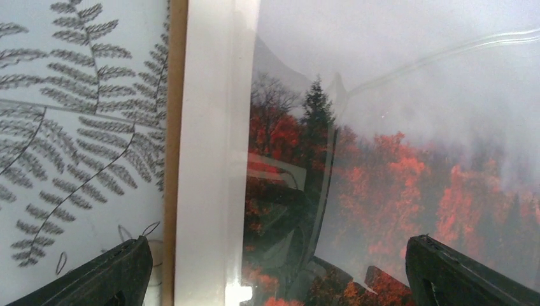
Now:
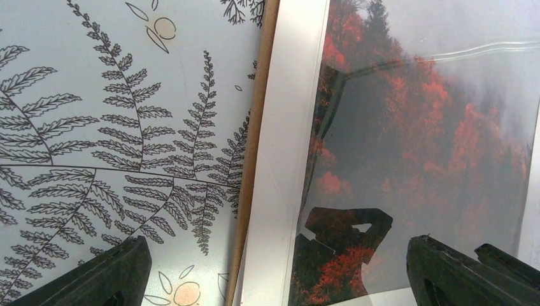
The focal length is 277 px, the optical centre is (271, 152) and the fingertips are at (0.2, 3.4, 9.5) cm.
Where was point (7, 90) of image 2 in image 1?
out of view
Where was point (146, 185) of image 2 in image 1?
[102, 129]
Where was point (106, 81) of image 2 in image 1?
[56, 14]
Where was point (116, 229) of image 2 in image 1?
[69, 175]
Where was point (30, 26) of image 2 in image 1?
out of view
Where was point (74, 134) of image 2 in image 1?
[21, 68]
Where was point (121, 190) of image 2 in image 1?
[75, 133]
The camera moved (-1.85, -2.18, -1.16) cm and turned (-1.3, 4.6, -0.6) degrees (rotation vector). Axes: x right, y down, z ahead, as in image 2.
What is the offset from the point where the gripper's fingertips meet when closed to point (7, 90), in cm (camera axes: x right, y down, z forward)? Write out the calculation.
In image 1: out of view, so can't triangulate
Estimated depth ≈ 7.7 cm
Right of the camera = (x - centre x) · depth / focal length = (7 - 271) · 7.7 / 277 = -7.3 cm
Down from the camera = (y - centre y) · depth / focal length = (90 - 152) · 7.7 / 277 = -1.7 cm
Offset = (right, down, depth) - fingertips = (-7.3, -1.7, 7.7) - (0.2, 3.4, 9.5) = (-7.5, -5.1, -1.8) cm
Between the fingers? no
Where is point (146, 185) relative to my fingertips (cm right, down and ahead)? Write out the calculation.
In image 1: (102, 129)
Lens distortion: small
With the camera's turn undone = (102, 129) rotated by (1.3, -4.6, 0.6) degrees = (70, 119)
Shift in x = 70 - 146 = -76 px
Pixels from centre = 70 - 271 = -201 px
Depth = (focal length · move right - pixels from centre · move ahead) / shift = (277 · (-1.85) - (-201) · (-1.16)) / (-76) = (-512.45 - 233.16) / (-76) = -745.61 / (-76) = 9.8 cm
Right of the camera = (x - centre x) · depth / focal length = (146 - 271) · 9.8 / 277 = -4.4 cm
Down from the camera = (y - centre y) · depth / focal length = (185 - 152) · 9.8 / 277 = 1.2 cm
Offset = (right, down, depth) - fingertips = (-4.4, 1.2, 9.8) - (0.2, 3.4, 9.5) = (-4.6, -2.2, 0.3) cm
Between the fingers? no
